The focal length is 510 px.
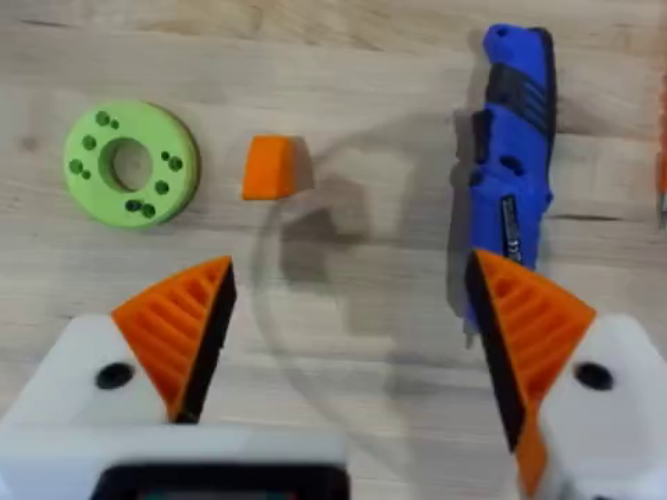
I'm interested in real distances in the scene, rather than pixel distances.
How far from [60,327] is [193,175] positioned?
158 millimetres

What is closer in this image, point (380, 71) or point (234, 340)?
point (380, 71)

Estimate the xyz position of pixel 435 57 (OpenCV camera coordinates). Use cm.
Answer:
(7.1, -13.5, 35.2)

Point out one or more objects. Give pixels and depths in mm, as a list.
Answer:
- blue screwdriver (516, 195): 322 mm
- lime green disc (134, 164): 367 mm

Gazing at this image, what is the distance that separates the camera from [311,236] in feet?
1.22

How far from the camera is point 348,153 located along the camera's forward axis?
1.190 ft

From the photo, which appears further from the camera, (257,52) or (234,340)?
(234,340)

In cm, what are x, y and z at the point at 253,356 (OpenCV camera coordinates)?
(-6.0, 8.0, 38.6)

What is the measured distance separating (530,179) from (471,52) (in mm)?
102

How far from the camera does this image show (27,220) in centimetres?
37.7

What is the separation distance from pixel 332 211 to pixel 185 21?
16.8 centimetres

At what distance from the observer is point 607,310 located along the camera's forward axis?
373 millimetres

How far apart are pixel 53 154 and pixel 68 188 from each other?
2.6cm

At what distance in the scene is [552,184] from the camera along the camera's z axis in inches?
14.22

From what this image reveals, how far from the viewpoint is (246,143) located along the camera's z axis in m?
0.36

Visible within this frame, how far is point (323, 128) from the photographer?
0.36 m

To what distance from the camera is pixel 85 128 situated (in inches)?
13.68
